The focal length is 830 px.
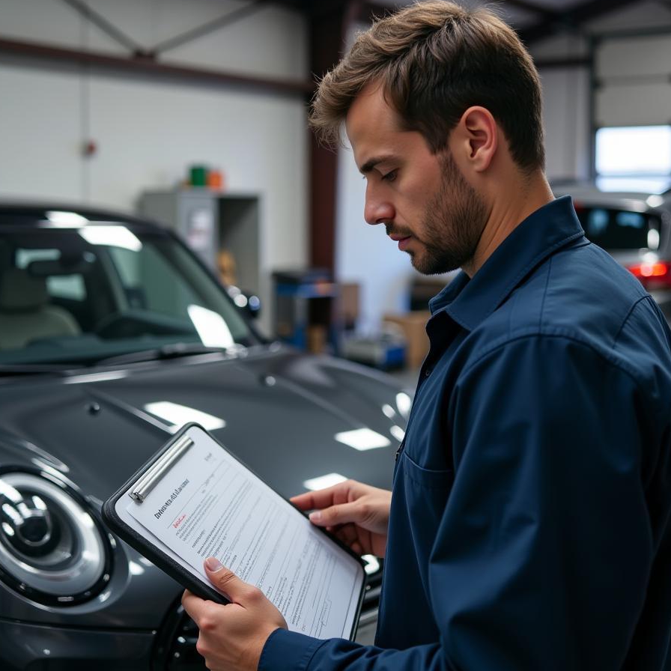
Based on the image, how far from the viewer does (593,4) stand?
11.0 m

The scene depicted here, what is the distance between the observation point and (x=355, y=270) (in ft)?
31.2

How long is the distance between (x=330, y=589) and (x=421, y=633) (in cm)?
26

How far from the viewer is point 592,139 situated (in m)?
11.0

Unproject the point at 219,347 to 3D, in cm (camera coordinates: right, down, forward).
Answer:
(-38, 4, 268)

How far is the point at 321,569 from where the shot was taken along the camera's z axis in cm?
130

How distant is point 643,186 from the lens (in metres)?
10.8

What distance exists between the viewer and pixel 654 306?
0.98 meters

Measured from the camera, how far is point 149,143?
7189 mm

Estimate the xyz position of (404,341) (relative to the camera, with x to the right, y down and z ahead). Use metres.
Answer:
(0.68, 0.05, 8.13)

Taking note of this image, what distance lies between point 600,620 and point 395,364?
7138 mm

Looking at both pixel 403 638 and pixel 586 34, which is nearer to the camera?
pixel 403 638

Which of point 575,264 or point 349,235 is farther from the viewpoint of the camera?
point 349,235

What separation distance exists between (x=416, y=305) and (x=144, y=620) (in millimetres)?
8332

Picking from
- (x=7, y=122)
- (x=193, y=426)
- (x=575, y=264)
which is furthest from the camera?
(x=7, y=122)

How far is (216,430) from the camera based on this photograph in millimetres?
2018

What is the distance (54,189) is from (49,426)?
16.7 feet

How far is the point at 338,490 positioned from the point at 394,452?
720mm

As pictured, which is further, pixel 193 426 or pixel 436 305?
pixel 193 426

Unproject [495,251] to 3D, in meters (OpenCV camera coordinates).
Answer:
(0.18, -0.10, 0.94)

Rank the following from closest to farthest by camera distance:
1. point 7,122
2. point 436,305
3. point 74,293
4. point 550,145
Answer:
point 436,305
point 74,293
point 7,122
point 550,145

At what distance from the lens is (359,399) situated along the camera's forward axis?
2432 mm

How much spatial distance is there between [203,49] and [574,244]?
23.8 feet
